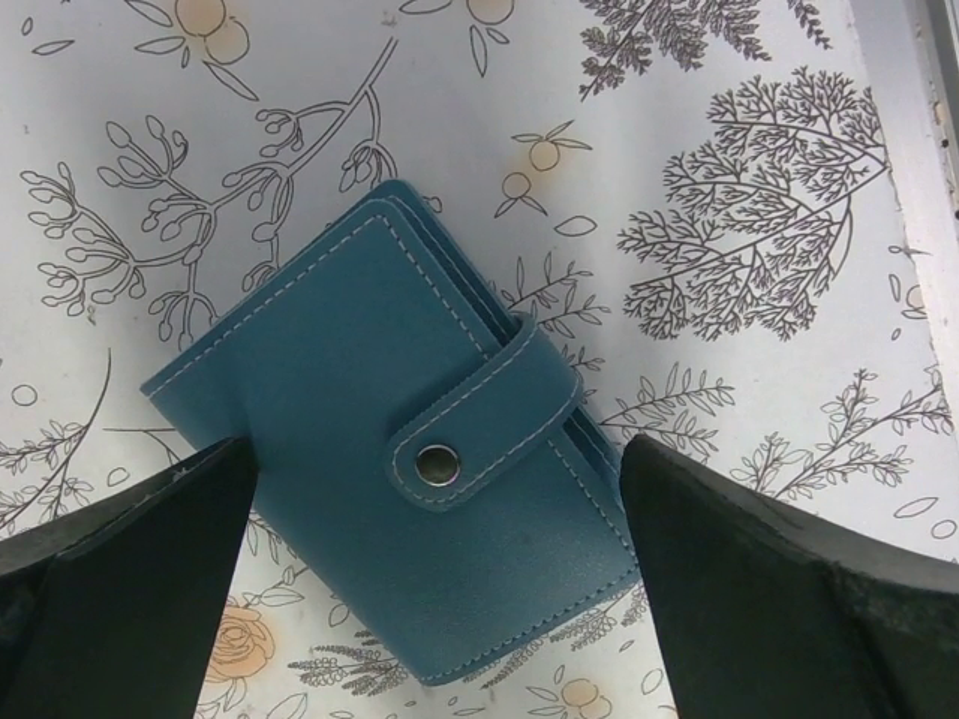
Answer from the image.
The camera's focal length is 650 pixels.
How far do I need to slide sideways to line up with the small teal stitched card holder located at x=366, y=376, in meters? left: 0.014
